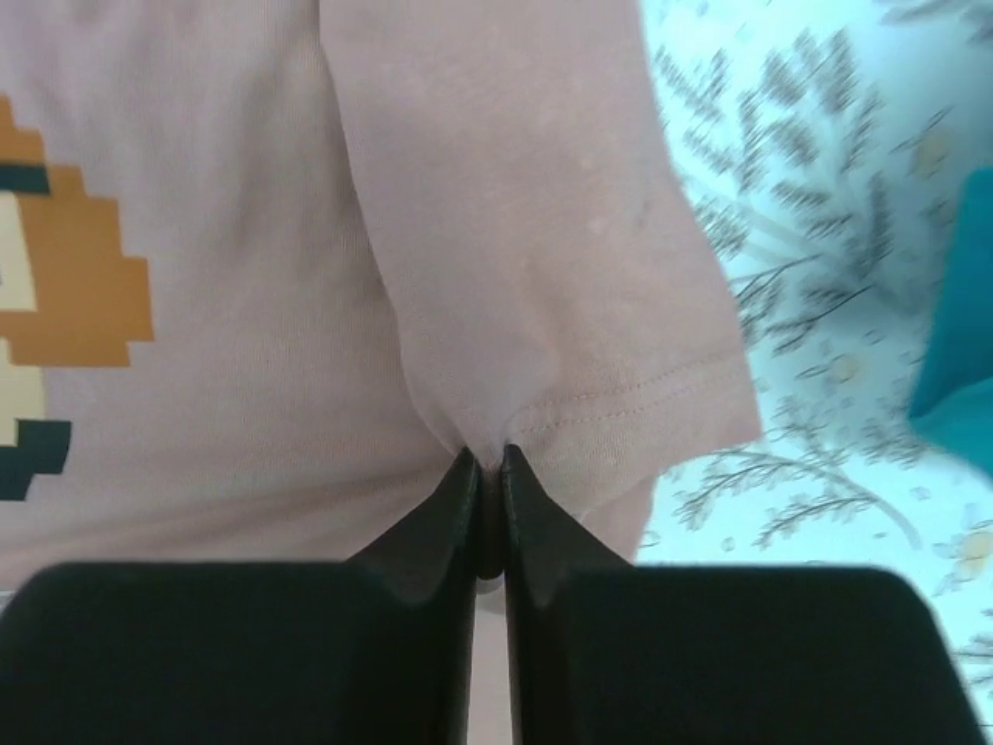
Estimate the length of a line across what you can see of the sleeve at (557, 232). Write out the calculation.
True size ≈ 8.5 cm
Endpoints: (384, 278), (684, 199)
Size in pixels = √((684 - 384)² + (278 - 199)²) = 310 px
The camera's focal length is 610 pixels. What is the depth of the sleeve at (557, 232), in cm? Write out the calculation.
Distance from the camera = focal length · true size / size in pixels = 610 · 8.5 / 310 = 16.7 cm
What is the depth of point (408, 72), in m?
0.14
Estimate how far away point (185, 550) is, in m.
0.17
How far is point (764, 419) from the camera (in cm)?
19.0
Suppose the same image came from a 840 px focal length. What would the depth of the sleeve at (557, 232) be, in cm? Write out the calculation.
Distance from the camera = focal length · true size / size in pixels = 840 · 8.5 / 310 = 23.0 cm
